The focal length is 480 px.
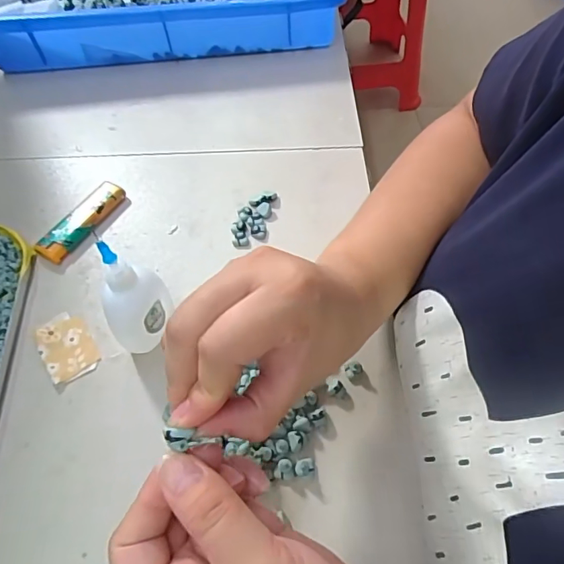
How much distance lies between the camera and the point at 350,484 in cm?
28.9

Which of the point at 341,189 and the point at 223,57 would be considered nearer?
the point at 341,189

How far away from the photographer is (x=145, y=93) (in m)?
0.48

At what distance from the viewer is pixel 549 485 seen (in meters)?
0.18

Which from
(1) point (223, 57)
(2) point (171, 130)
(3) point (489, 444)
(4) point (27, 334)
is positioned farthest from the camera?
(1) point (223, 57)

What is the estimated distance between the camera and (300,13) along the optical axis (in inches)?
18.33

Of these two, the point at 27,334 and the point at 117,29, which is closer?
the point at 27,334

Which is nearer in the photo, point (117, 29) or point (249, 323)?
point (249, 323)

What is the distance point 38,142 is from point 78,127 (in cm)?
3.6

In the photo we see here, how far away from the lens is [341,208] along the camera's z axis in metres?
0.39

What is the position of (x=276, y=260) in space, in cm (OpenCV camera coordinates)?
(-0.2, -1.0, 20.2)

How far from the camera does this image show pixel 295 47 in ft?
1.67

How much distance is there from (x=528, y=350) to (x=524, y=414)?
0.090 ft

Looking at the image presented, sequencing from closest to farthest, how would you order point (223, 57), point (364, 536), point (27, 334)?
point (364, 536), point (27, 334), point (223, 57)

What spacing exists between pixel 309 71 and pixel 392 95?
1184 millimetres

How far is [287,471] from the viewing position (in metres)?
0.29

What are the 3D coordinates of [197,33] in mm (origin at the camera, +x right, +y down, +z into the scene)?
(-84, -249, 474)

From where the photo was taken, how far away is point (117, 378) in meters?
0.33

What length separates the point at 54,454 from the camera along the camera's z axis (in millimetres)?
307

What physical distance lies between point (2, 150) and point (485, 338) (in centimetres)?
43.6

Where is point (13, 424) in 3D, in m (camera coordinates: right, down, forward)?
(-0.163, 0.086, 0.313)

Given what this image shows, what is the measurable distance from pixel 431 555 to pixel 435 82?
1836 millimetres

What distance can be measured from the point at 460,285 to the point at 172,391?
0.479ft
